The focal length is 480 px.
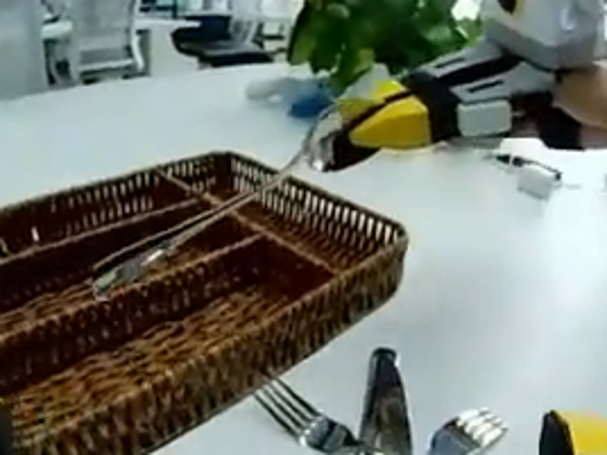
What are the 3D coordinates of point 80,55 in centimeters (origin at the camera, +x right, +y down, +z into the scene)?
(-131.1, -99.0, 245.0)

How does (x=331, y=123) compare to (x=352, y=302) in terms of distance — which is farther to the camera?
(x=352, y=302)

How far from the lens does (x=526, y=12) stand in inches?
9.41

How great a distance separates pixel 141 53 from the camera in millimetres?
2660

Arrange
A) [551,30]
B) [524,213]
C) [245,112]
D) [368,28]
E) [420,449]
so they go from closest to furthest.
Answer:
[551,30] < [420,449] < [524,213] < [368,28] < [245,112]

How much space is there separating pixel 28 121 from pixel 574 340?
86.8 cm

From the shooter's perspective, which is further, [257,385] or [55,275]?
[55,275]

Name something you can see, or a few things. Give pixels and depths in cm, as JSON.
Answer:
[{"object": "fork", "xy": [313, 422], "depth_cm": 27.5}, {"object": "wicker basket", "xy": [173, 376], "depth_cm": 23.2}]

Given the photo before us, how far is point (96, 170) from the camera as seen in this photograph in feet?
1.89

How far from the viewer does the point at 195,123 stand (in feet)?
2.58

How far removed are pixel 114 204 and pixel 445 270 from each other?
0.33m

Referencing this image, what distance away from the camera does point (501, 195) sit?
2.047 ft

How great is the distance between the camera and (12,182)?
0.52 metres

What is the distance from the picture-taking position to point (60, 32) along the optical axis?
246.7 cm

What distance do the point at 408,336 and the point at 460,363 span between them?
0.05m

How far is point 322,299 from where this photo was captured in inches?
12.35

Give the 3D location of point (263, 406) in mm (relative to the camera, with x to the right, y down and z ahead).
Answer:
(-24, 112, 283)

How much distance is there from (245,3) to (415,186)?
4.64 meters
